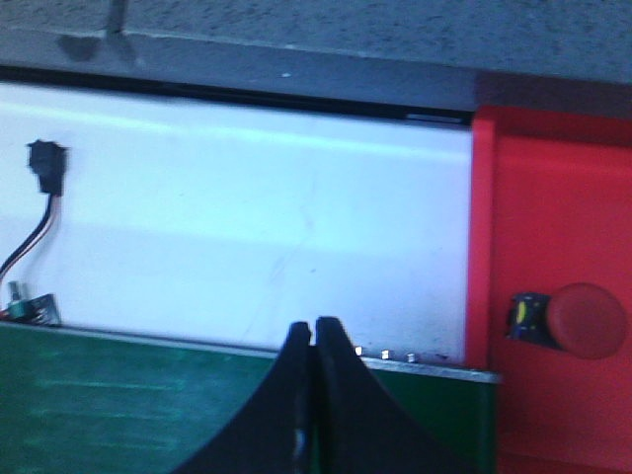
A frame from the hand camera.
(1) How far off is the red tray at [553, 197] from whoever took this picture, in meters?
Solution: 0.336 m
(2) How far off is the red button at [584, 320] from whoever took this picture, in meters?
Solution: 0.247 m
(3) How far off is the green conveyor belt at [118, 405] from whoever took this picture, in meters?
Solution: 0.253 m
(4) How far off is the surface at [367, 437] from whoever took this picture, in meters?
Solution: 0.068 m
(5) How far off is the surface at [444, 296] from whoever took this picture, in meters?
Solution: 0.325 m
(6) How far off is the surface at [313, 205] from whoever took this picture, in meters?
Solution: 0.344 m
